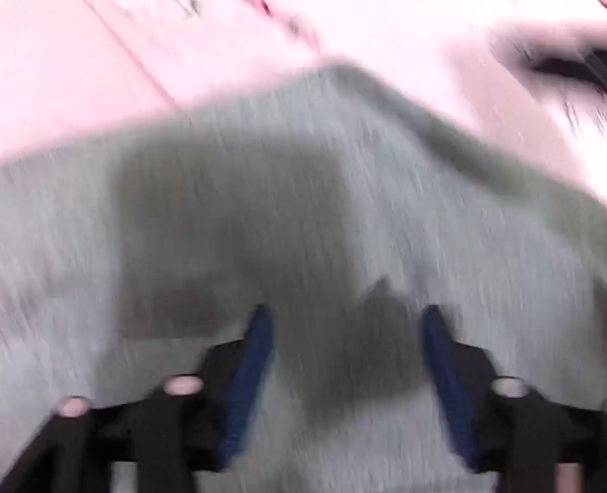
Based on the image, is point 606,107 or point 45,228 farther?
point 606,107

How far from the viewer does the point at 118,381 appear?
0.149 metres

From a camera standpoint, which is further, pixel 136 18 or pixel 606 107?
pixel 606 107

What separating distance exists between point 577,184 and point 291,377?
29.2 cm

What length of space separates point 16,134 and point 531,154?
0.362 metres

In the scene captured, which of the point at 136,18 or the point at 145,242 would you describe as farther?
the point at 136,18

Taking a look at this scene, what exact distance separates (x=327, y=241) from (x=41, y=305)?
14.1cm

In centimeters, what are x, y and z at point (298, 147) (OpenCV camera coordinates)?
(-0.3, -4.9, 19.0)

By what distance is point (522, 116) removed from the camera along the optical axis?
0.898 feet

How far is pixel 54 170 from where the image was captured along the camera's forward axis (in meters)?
0.163

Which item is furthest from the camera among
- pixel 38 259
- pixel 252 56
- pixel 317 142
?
pixel 252 56

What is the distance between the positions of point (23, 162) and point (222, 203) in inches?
4.50

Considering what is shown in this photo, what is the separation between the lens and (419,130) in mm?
207

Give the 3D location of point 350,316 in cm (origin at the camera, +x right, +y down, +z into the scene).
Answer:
(2.1, 3.3, 17.8)

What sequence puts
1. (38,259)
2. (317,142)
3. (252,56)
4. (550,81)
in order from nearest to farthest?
(38,259), (317,142), (252,56), (550,81)

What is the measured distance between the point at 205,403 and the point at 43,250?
0.128 m

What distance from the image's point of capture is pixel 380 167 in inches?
7.71

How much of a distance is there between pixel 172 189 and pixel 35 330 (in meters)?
0.096

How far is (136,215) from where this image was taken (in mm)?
168

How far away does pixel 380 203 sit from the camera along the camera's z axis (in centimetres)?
19.1

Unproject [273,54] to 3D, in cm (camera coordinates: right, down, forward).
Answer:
(-2.1, -11.9, 22.1)

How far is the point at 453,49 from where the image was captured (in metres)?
0.267

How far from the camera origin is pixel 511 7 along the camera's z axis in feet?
0.995
